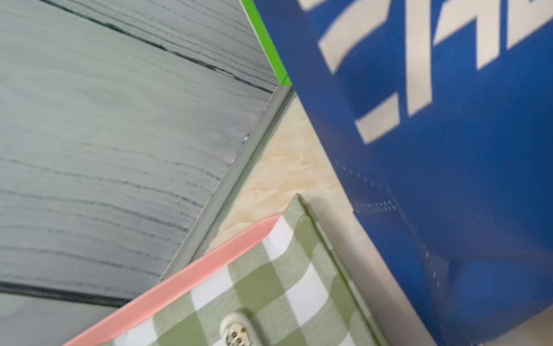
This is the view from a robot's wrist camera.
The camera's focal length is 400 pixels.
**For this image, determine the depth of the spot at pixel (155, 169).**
around 328 mm

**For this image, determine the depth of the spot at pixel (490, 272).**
around 121 mm

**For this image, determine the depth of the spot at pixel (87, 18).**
around 308 mm

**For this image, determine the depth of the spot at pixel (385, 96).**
around 75 mm

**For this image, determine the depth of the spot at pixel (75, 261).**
around 288 mm

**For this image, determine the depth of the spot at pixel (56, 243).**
around 283 mm

